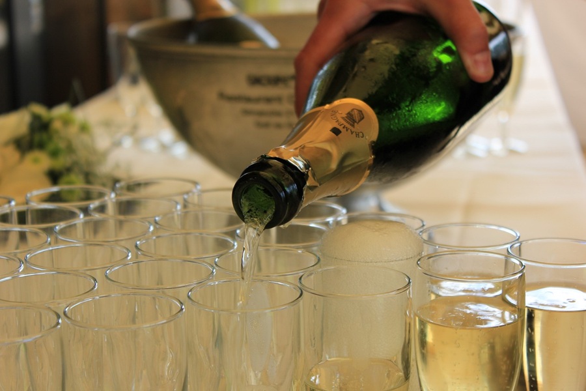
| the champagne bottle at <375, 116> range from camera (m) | 0.798 |
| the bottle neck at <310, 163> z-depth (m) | 0.717 |
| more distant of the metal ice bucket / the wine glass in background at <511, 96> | wine glass in background |
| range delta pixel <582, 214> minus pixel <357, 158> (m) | 0.407 |
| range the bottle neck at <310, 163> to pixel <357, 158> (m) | 0.059 |
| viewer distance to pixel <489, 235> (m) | 0.805 |
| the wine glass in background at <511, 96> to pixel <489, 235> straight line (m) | 0.690 |
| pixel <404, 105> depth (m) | 0.839 |
